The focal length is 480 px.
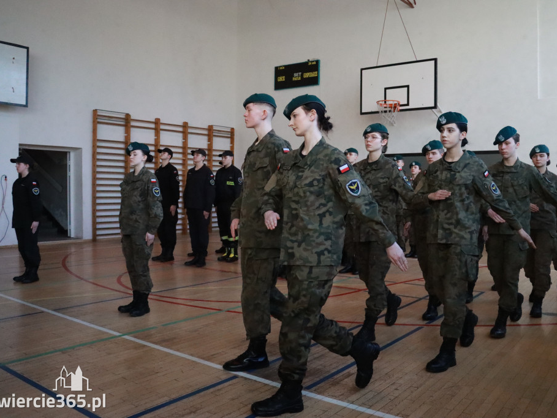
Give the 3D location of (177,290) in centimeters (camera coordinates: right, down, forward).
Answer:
(-114, 92, 542)

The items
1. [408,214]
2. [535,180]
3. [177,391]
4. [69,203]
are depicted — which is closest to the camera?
[177,391]

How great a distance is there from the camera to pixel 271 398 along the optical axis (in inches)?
91.9

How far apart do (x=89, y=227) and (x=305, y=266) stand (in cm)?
921

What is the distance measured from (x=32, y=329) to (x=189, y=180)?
3909 millimetres

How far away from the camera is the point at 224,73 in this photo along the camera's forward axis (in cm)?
1312

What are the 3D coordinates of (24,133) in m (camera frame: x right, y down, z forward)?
(-4.90, -1.45, 9.31)

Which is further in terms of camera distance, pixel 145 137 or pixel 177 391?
pixel 145 137

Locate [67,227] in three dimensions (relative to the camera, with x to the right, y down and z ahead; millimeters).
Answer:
(-4766, 421, 10845)

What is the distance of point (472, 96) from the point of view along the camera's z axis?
32.3 feet

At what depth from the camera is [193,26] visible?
484 inches

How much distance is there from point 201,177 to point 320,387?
5.08m

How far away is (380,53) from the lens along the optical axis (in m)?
11.0

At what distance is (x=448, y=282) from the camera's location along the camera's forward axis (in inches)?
120

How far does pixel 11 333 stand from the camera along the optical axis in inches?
146

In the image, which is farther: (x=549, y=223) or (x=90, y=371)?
(x=549, y=223)

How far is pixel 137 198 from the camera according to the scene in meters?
4.29

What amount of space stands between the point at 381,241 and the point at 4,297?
14.1 ft

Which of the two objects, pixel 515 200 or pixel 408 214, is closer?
pixel 515 200

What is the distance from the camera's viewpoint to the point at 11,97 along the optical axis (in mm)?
8823

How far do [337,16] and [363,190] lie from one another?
34.3 feet

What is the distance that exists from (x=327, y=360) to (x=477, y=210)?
1.40 m

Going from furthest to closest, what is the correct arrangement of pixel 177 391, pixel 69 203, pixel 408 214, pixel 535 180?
1. pixel 69 203
2. pixel 408 214
3. pixel 535 180
4. pixel 177 391
